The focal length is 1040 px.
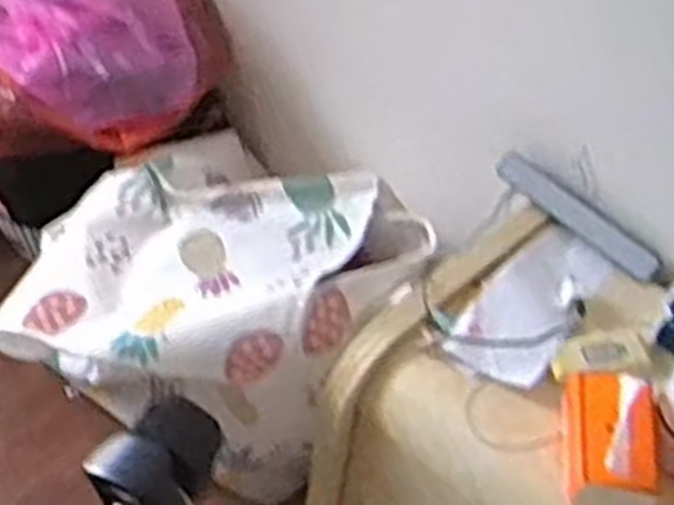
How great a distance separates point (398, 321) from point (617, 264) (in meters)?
0.330

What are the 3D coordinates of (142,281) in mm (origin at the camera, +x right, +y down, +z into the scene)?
(-284, 43, 1489)

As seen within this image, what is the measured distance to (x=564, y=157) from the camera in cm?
153.6

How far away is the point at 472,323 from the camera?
53.68 inches

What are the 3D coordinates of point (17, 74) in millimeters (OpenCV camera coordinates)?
(-541, -299, 1743)

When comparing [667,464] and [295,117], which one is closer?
[667,464]

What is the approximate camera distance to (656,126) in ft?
4.655

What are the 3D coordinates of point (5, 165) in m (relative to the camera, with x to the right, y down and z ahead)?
(-0.590, -0.155, 1.818)

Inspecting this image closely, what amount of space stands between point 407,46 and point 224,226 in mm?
397

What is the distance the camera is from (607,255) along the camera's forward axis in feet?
4.915

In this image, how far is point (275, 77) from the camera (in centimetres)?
193.9

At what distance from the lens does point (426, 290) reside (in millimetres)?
1421

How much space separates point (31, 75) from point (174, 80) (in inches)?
9.64

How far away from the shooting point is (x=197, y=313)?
1410 millimetres

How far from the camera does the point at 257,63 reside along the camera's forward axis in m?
1.957

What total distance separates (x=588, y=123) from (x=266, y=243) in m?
0.480

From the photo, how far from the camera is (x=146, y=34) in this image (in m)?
1.853

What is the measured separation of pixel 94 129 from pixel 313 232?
48.5 centimetres

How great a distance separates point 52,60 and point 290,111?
0.449 metres
